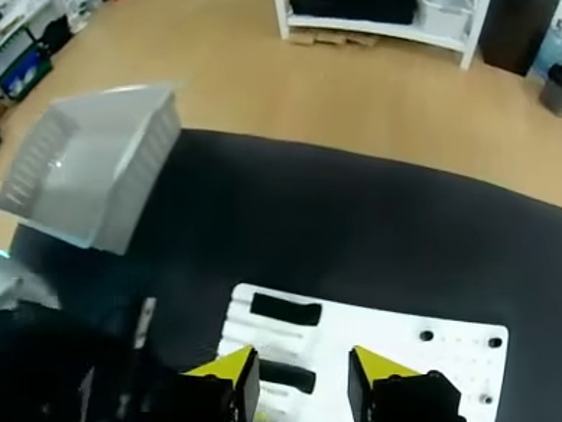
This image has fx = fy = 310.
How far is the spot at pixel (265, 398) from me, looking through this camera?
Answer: The range from the camera to the spot at pixel (265, 398) is 0.25 m.
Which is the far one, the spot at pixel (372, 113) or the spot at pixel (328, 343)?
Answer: From the camera's viewpoint, the farther of the spot at pixel (372, 113) and the spot at pixel (328, 343) is the spot at pixel (372, 113).
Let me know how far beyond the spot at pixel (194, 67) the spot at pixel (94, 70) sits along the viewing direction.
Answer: The spot at pixel (94, 70) sits deeper in the scene than the spot at pixel (194, 67), by 0.34 m.
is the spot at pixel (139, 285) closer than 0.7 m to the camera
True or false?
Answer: true
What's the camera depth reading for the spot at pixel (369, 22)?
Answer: The camera is separated from the spot at pixel (369, 22) by 1.52 m.
